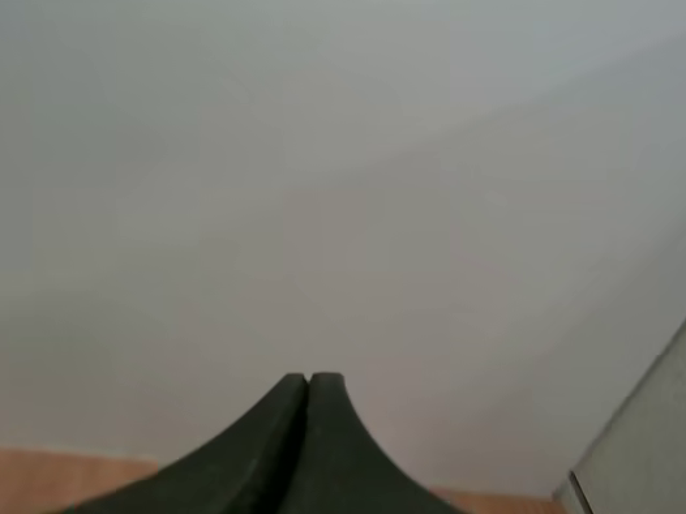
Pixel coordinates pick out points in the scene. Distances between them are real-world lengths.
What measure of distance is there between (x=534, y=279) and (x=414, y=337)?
117 millimetres

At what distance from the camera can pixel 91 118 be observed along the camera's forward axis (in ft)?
1.11

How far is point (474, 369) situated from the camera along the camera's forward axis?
0.48 meters

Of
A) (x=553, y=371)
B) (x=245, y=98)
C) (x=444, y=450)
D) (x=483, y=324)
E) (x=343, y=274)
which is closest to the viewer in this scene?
(x=245, y=98)

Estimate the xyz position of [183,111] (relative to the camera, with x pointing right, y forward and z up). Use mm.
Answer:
(-105, 336, 96)

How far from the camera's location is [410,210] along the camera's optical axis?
1.258ft

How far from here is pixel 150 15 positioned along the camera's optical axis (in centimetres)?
30.1

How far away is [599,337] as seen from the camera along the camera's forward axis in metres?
0.47

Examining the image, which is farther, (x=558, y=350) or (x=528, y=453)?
(x=528, y=453)

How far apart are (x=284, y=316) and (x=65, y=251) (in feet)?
0.58

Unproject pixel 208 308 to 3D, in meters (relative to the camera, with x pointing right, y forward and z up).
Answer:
(-0.113, 0.433, -0.044)

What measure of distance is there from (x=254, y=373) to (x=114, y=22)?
309 mm

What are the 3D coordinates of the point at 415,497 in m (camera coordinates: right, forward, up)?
(0.009, 0.061, -0.029)

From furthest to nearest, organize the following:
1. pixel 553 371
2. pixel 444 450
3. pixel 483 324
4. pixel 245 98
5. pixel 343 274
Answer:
1. pixel 444 450
2. pixel 553 371
3. pixel 483 324
4. pixel 343 274
5. pixel 245 98

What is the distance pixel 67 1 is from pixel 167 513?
12.98 inches

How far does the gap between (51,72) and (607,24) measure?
1.151ft

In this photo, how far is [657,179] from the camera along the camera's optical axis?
1.230 feet

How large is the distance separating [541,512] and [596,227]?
1.284 ft

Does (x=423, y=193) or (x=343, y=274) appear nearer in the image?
(x=423, y=193)

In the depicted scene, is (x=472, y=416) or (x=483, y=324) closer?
(x=483, y=324)

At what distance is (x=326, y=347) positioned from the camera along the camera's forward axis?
18.16 inches

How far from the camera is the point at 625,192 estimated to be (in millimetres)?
380

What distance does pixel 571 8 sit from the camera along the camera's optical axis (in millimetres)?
306
